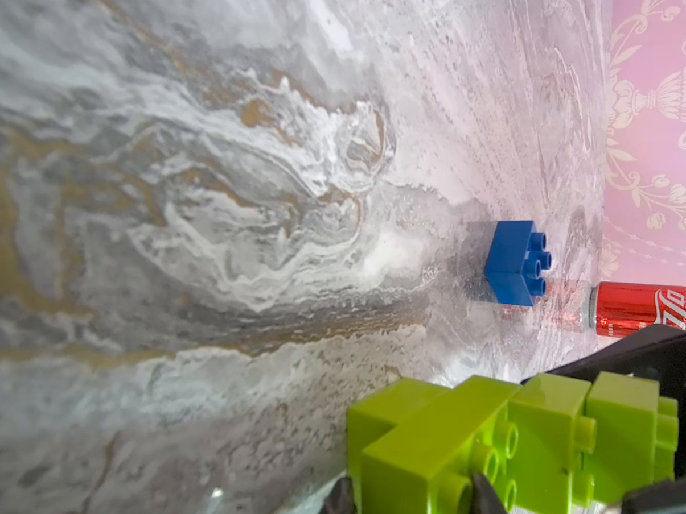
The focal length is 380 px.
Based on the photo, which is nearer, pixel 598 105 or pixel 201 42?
pixel 201 42

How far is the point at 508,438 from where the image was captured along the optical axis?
0.329 feet

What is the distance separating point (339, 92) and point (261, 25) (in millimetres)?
25

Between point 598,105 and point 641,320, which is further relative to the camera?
point 598,105

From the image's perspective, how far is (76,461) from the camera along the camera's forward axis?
2.72 inches

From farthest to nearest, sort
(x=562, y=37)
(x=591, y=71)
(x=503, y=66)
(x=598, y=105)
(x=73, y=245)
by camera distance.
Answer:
(x=598, y=105) > (x=591, y=71) > (x=562, y=37) > (x=503, y=66) > (x=73, y=245)

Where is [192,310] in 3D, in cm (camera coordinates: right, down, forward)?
(-2.9, 1.0, 8.2)

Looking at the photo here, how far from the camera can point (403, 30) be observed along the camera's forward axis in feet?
0.428

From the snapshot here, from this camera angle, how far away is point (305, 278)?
0.103 m

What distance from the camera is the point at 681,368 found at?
0.136m

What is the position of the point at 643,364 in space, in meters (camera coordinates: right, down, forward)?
(0.123, 0.041, 0.136)

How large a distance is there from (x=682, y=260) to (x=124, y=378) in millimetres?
665

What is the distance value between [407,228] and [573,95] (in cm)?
29.0

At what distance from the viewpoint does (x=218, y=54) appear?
3.35 inches

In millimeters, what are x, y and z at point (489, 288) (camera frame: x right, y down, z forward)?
(79, 16, 194)

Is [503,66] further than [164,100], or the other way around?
[503,66]

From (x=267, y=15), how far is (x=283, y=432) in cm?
9.2

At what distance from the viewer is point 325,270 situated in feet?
0.352

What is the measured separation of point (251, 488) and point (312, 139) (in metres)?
0.081

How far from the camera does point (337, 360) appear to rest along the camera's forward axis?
0.367 feet

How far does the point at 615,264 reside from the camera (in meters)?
0.537

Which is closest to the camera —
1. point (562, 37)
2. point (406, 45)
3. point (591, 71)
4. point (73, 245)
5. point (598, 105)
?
point (73, 245)

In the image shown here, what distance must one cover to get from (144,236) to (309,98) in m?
0.051
